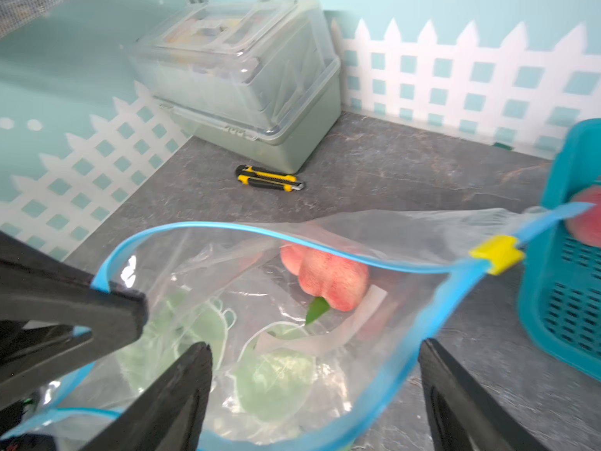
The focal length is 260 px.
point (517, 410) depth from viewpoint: 263 millimeters
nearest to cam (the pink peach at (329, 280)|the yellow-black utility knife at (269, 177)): the pink peach
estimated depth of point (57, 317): 106 millimeters
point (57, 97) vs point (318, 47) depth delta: 113 millimeters
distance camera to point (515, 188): 374 millimeters
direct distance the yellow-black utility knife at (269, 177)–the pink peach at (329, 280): 269 millimeters
